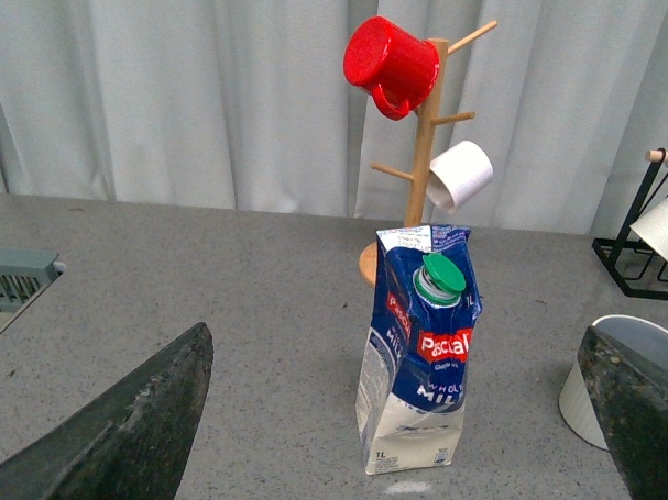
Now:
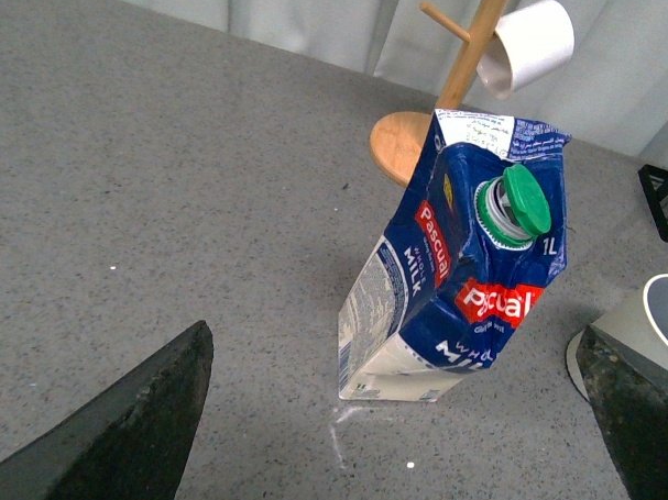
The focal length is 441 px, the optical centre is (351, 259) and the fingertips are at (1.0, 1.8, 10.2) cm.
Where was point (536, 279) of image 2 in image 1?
[466, 323]
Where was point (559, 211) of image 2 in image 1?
[471, 277]
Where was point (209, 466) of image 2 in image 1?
out of view
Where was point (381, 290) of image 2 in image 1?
[378, 370]
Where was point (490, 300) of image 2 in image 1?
[443, 346]
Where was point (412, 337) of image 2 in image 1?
[399, 390]
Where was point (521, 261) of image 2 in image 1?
[454, 314]
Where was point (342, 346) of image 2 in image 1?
[362, 430]
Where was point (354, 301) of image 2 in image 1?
[363, 388]
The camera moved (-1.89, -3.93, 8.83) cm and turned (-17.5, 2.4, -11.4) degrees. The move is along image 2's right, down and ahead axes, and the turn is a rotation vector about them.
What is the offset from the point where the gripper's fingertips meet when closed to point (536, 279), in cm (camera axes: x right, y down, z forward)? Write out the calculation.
Same point in image 1: (466, 323)
Lens distortion: small
Corrected for the turn = (466, 323) rotated by (17.5, -2.4, 11.4) degrees = (445, 208)
Disparity in x = 445 - 536 = -91 px
Pixels from centre = 445 - 351 = 94 px
Depth = (focal length · move right - pixels from centre · move ahead) / disparity = (441 · (-1.89) - 94 · 8.83) / (-91) = (-833.49 - 830.02) / (-91) = -1663.51 / (-91) = 18.3 cm
Right of the camera = (x - centre x) · depth / focal length = (536 - 351) · 18.3 / 441 = 7.7 cm
Down from the camera = (y - centre y) · depth / focal length = (279 - 259) · 18.3 / 441 = 0.8 cm
From the fingertips = (right, down, depth) - fingertips = (7.7, 0.8, 18.3) - (1.0, 1.8, 10.2) = (6.7, -1.0, 8.1) cm
Between the fingers? no
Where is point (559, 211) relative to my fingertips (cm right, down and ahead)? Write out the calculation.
Same point in image 1: (471, 277)
Lens distortion: small
Corrected for the turn = (471, 277) rotated by (17.5, -2.4, 11.4) degrees = (462, 163)
Disparity in x = 462 - 559 = -97 px
Pixels from centre = 462 - 351 = 111 px
Depth = (focal length · move right - pixels from centre · move ahead) / disparity = (441 · (-1.89) - 111 · 8.83) / (-97) = (-833.49 - 980.13) / (-97) = -1813.62 / (-97) = 18.7 cm
Right of the camera = (x - centre x) · depth / focal length = (559 - 351) · 18.7 / 441 = 8.8 cm
Down from the camera = (y - centre y) · depth / focal length = (211 - 259) · 18.7 / 441 = -2.0 cm
From the fingertips = (right, down, depth) - fingertips = (8.8, -2.0, 18.7) - (1.0, 1.8, 10.2) = (7.8, -3.8, 8.5) cm
Between the fingers? no
